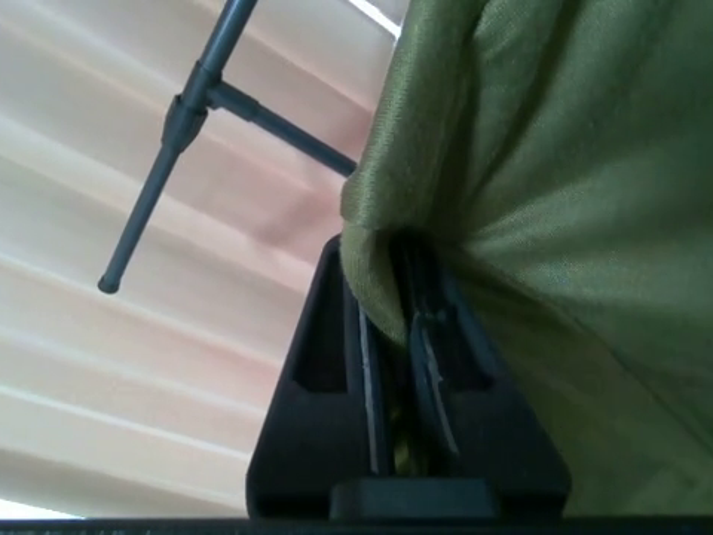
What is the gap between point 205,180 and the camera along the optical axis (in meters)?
0.697

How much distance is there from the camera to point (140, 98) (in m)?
0.620

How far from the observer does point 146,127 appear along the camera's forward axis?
641 mm

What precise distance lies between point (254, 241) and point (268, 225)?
0.037 m

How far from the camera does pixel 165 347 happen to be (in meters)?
0.867

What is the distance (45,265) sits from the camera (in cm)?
74.7

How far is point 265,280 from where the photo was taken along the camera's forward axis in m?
0.810

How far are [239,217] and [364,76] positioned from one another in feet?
0.917

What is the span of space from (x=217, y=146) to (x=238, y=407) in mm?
564

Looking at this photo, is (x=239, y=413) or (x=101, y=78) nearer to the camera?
(x=101, y=78)

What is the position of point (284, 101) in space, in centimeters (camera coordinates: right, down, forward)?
(-9.8, -22.4, 64.6)

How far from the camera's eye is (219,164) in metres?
0.681

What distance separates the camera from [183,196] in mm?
707

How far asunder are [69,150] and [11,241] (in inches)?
7.60

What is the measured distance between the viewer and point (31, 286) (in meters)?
0.766

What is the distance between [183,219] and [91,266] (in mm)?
181

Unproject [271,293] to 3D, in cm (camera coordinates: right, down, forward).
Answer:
(-14.9, 4.4, 82.9)

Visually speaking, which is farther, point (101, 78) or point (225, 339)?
point (225, 339)

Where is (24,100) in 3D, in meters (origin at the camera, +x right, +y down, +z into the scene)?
(-0.430, -0.217, 0.604)

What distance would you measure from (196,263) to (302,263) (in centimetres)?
17.1
